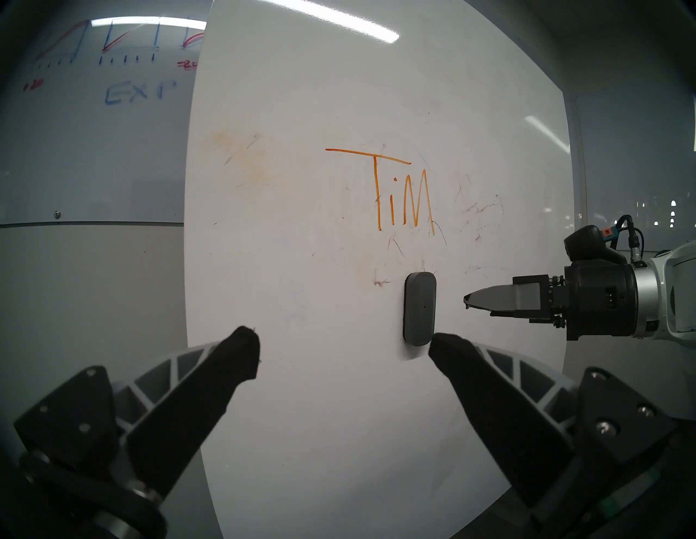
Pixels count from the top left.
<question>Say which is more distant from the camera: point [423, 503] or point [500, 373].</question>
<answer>point [423, 503]</answer>
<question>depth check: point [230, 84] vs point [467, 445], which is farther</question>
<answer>point [467, 445]</answer>
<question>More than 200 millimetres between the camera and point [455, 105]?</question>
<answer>yes</answer>
